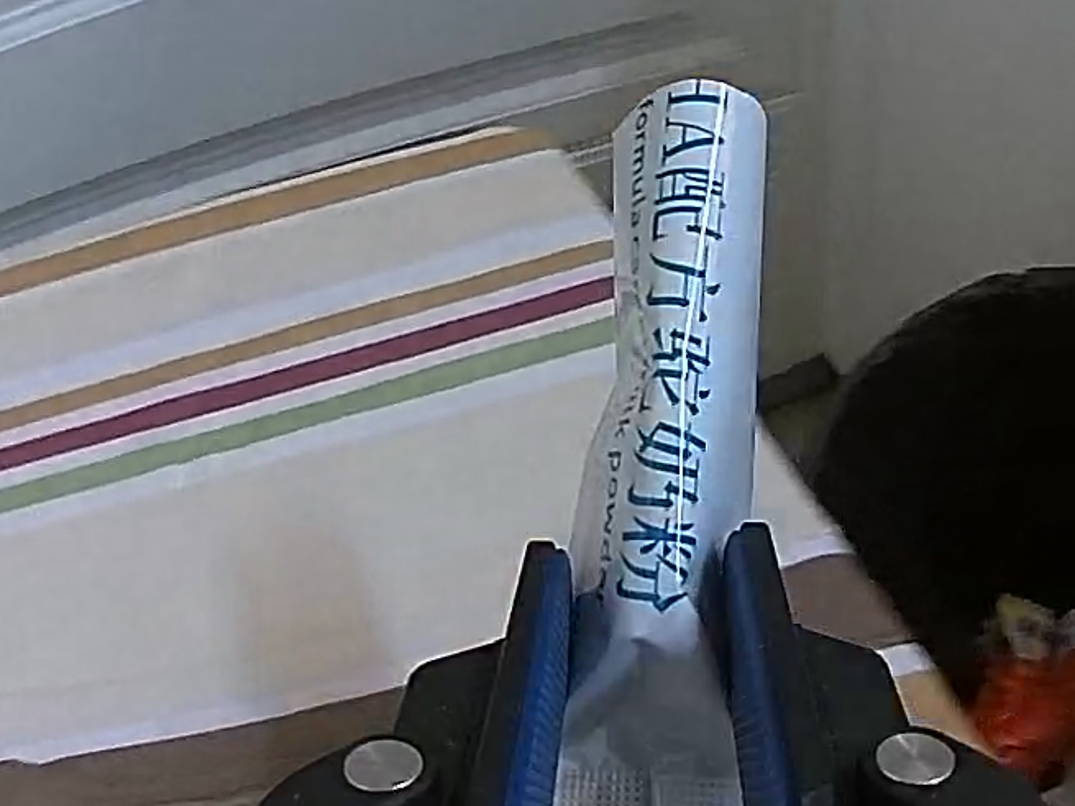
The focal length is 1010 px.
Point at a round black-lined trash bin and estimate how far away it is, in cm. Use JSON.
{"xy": [1062, 437], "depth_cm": 44.0}
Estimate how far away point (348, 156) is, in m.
0.710
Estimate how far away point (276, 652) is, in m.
0.218
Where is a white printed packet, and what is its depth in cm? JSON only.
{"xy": [652, 770], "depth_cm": 11.0}
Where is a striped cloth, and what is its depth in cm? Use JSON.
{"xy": [123, 526], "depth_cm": 25.2}
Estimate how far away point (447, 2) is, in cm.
67.3
